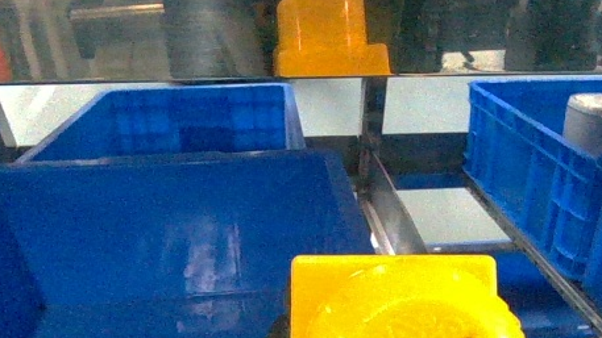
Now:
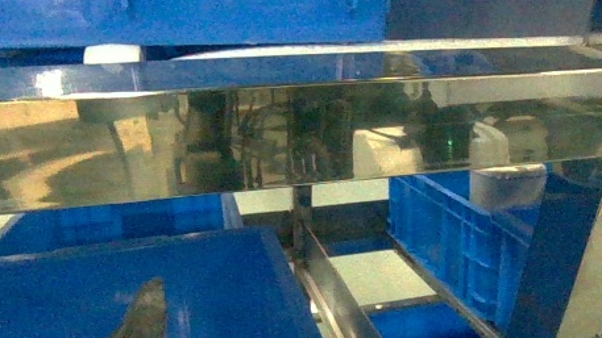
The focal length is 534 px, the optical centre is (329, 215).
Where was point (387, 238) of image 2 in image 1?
[462, 175]
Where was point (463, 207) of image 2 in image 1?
[560, 147]
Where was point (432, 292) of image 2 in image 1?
[507, 239]
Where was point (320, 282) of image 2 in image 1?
[384, 216]
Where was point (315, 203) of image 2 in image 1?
[386, 129]
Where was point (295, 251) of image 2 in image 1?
[360, 181]
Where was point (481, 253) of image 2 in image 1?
[576, 202]
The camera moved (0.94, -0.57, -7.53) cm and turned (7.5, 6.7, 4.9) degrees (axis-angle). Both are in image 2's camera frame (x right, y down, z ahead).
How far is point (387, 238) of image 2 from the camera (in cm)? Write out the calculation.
Match in image 1: (462, 175)
Lens distortion: small
Without the rotation = (462, 175) rotated by (-7.5, -6.7, -4.9) degrees = (396, 237)
Parallax in x = 396 − 387 = 9 px, too small to triangulate
Estimated depth ≈ 109.6 cm
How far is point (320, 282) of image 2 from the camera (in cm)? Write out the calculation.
Match in image 1: (384, 216)
Lens distortion: small
Without the rotation = (384, 216) rotated by (-7.5, -6.7, -4.9) degrees = (324, 284)
Parallax in x = 324 − 320 = 4 px, too small to triangulate
Estimated depth ≈ 89.1 cm
